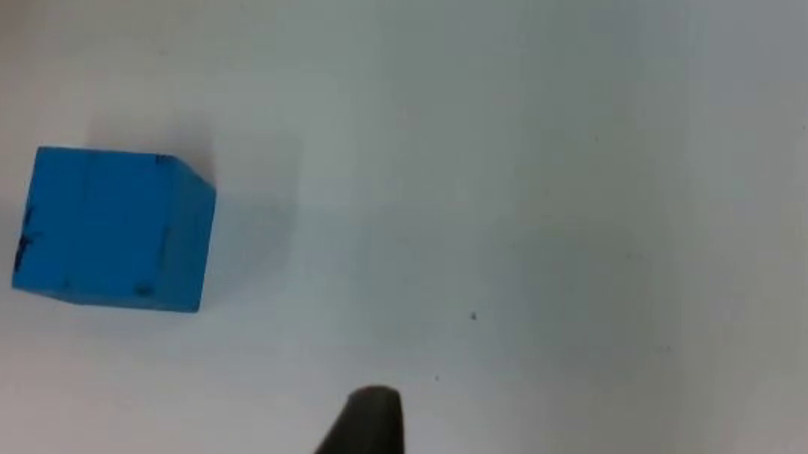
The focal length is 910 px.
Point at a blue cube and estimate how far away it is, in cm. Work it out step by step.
Pixel: (111, 230)
Opposite edges: (24, 217), (209, 240)
Size in the image = √((209 − 24)² + (240 − 217)²) = 186 px
True size ≈ 6.5 cm
Depth = focal length × true size ÷ size in the image = 910 × 6.5 ÷ 186 = 31.8 cm
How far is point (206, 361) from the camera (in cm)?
34.5
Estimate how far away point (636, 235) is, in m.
0.349
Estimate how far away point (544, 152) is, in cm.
35.9
